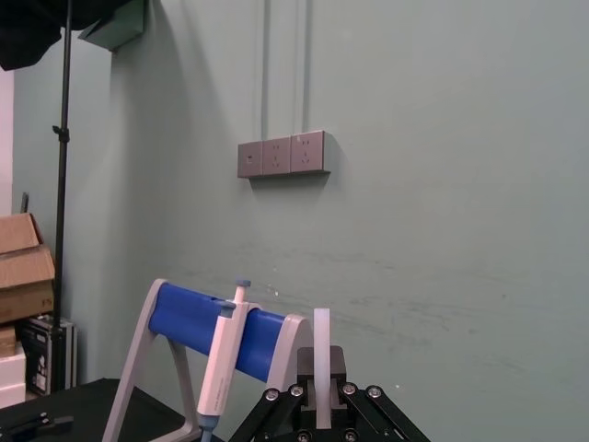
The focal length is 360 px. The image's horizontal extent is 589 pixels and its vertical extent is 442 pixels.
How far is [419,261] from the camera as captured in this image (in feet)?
2.233

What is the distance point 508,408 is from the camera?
0.588 metres

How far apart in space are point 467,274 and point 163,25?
1222 millimetres

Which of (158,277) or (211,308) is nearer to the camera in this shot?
(211,308)

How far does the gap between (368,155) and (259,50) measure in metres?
0.443

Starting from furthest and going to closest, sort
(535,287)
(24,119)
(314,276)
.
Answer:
(24,119)
(314,276)
(535,287)

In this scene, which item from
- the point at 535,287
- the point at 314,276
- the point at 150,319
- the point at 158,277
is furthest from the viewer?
the point at 158,277

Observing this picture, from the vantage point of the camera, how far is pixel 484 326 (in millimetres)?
612

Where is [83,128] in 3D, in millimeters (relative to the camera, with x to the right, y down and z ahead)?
(-950, -435, 1588)

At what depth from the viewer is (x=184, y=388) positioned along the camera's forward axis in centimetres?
59.7

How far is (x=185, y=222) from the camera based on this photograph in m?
1.118

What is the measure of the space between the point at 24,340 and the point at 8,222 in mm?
518

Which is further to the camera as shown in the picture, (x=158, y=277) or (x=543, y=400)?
(x=158, y=277)

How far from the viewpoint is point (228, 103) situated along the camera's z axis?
1007mm

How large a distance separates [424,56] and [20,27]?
3.582ft

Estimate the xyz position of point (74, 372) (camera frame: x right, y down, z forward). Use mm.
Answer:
(-968, 629, 1550)

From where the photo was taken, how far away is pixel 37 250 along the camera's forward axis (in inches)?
63.22

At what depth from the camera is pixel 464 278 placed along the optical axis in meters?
0.632

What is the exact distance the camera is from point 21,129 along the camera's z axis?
212.3cm

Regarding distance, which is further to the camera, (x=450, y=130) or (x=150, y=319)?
(x=450, y=130)

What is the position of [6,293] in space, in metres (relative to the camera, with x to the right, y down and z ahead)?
(-1.217, 0.278, 1.500)

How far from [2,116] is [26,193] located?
0.544 m

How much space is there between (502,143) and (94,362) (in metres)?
1.639
